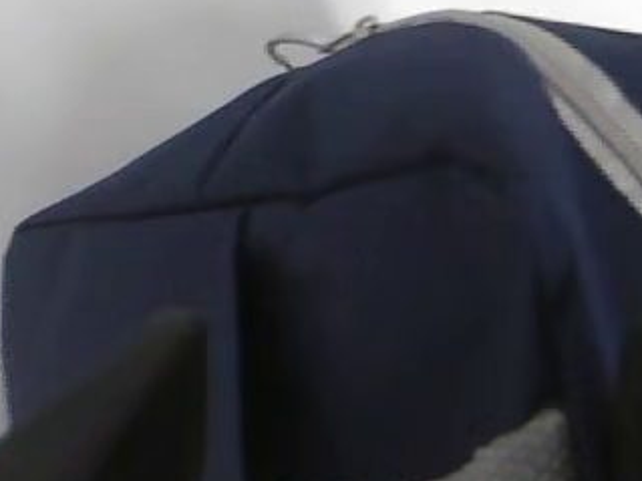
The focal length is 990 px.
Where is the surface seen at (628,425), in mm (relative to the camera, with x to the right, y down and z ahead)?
(33, 20, 105)

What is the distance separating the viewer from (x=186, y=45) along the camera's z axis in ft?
1.188

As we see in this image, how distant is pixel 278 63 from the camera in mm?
364

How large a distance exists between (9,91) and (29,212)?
42 millimetres

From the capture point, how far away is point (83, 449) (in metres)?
0.087

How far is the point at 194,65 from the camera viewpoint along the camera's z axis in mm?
362

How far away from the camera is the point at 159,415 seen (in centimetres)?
9.5

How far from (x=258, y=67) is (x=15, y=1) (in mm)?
87

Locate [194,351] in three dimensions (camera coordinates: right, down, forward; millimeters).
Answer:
(-13, 12, 107)

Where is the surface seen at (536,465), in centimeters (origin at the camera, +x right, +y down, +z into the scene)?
(2.3, 2.4, 10.7)

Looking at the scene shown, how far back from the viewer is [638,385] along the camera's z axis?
102mm

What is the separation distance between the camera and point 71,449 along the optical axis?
0.087 metres

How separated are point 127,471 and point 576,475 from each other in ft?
0.159

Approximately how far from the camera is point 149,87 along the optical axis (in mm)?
356

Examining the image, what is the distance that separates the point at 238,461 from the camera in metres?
0.136
